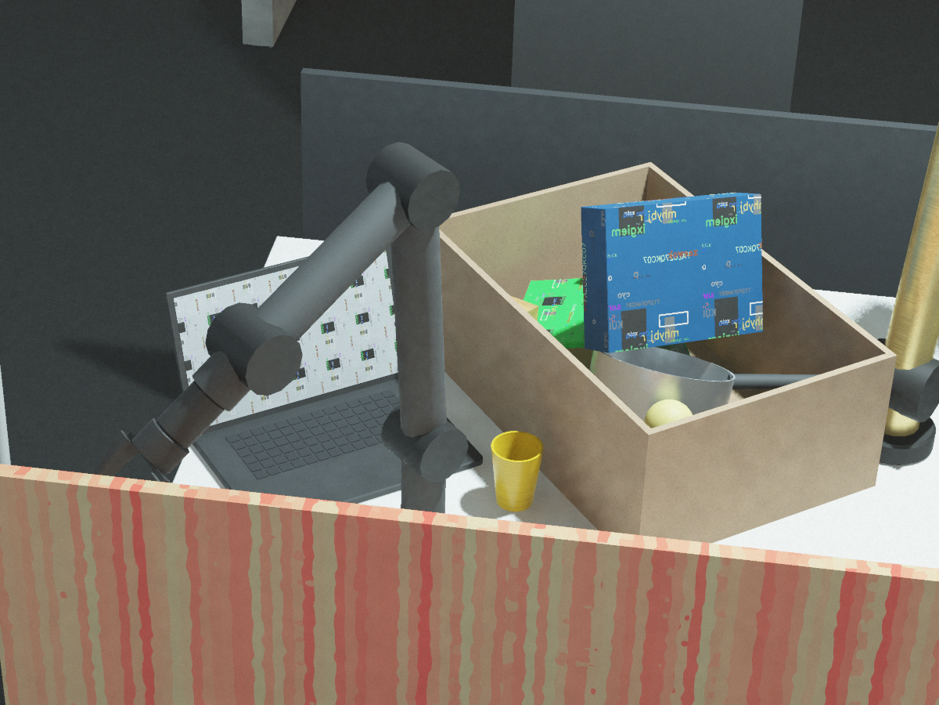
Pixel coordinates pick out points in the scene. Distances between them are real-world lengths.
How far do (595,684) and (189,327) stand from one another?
1.030 m

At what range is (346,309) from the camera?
3.188 m

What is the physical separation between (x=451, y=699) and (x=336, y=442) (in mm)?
852

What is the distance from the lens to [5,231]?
15.912 feet

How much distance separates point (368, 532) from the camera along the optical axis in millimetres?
2206

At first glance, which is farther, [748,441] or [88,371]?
[88,371]

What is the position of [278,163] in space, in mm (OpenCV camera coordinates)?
(-446, -441, 5143)

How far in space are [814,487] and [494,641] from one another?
888 mm

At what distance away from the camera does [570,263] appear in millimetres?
3404

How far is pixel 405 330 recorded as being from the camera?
2678 millimetres

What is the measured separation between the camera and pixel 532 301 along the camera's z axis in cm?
327.3

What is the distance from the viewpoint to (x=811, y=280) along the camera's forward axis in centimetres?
380.0

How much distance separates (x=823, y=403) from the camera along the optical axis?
2939mm

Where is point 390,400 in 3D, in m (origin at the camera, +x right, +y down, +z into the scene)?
(-0.114, 0.070, 3.203)

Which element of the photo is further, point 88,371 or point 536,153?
point 88,371

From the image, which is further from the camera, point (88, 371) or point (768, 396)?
point (88, 371)

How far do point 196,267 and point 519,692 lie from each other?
2.592 metres
